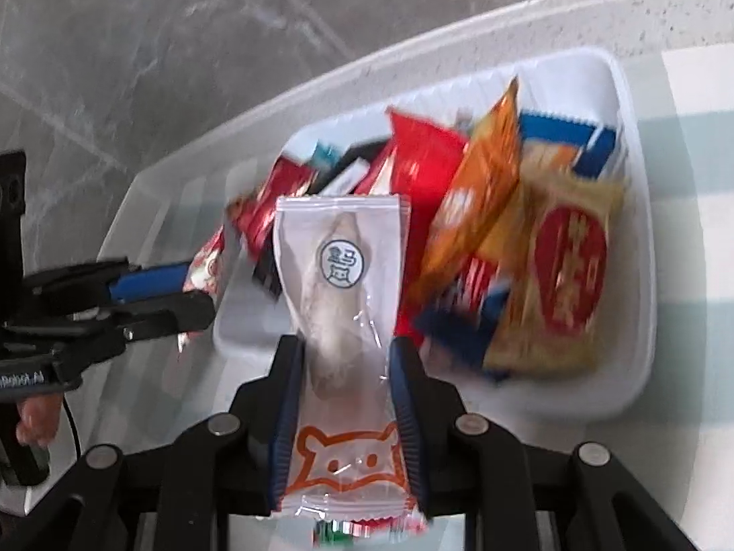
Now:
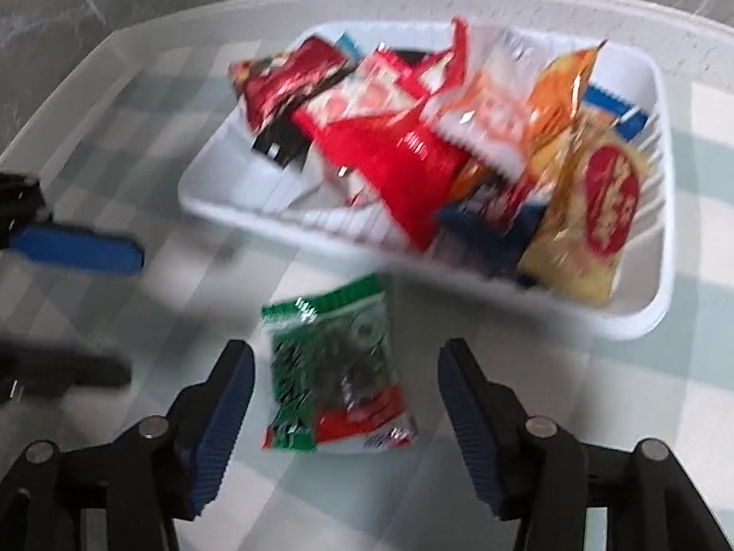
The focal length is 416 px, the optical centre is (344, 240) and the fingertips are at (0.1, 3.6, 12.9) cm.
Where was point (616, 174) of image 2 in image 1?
[571, 237]
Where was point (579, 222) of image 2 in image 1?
[535, 310]
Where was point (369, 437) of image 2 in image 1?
[392, 529]
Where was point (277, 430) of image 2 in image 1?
[320, 531]
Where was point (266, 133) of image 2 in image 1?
[261, 266]
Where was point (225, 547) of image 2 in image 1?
out of view
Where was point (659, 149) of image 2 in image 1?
[629, 169]
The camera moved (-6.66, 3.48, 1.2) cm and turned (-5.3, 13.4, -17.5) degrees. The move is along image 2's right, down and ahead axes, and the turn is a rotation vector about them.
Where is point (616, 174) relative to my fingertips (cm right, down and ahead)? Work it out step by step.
Match in image 1: (571, 237)
Lens distortion: too large to triangulate
Depth ≈ 15.1 cm
Right of the camera ≈ 11.9 cm
Down from the camera ≈ -2.9 cm
Offset = (right, down, depth) − fingertips = (11.9, -2.9, 15.1) − (0.1, 3.6, 12.9) = (11.8, -6.5, 2.2) cm
Is that point where the fingertips would close? no
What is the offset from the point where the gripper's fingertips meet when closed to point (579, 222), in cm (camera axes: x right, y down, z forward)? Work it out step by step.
Match in image 1: (535, 310)
Lens distortion: too large to triangulate
Depth ≈ 15.0 cm
Right of the camera ≈ 9.6 cm
Down from the camera ≈ -0.7 cm
Offset = (right, down, depth) − fingertips = (9.6, -0.7, 15.0) − (0.1, 3.6, 12.9) = (9.5, -4.3, 2.1) cm
Is that point where the fingertips would close? no
